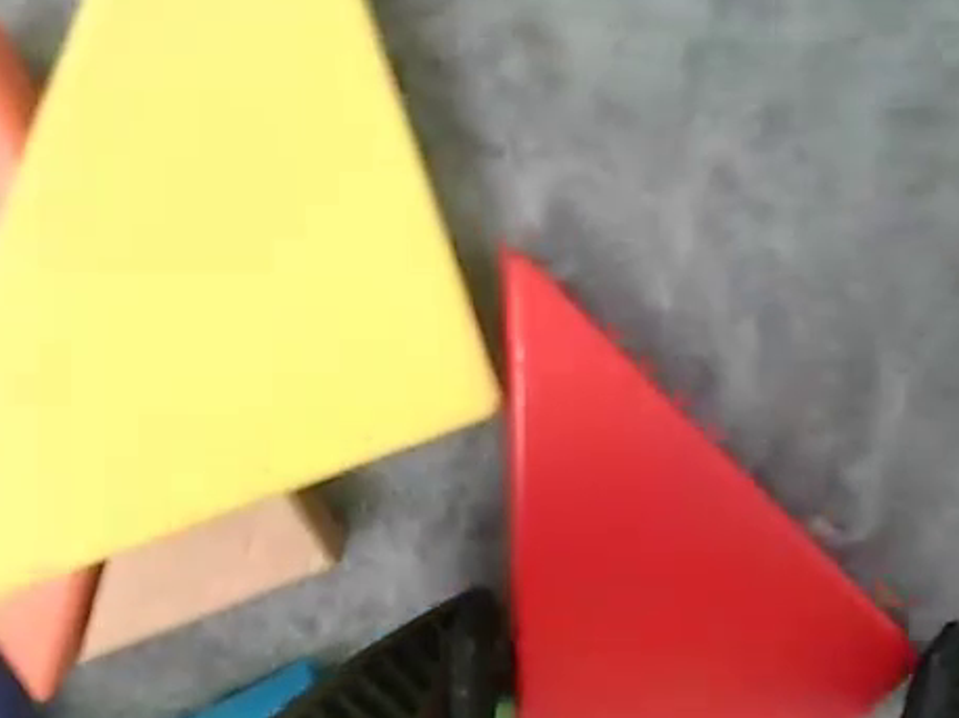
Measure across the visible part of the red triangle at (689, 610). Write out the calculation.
True size ≈ 4.3 cm
Endpoints: (511, 614), (875, 606)
Size in the image = √((875 − 511)² + (614 − 606)²) = 364 px
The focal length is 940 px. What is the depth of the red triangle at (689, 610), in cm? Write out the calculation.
Distance = focal length × true size ÷ size in the image = 940 × 4.3 ÷ 364 = 11.1 cm
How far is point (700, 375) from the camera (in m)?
0.11
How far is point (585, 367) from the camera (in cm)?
9.8
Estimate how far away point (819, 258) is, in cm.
10.2
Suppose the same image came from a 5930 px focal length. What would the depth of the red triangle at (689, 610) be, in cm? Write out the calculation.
Distance = focal length × true size ÷ size in the image = 5930 × 4.3 ÷ 364 = 70.1 cm
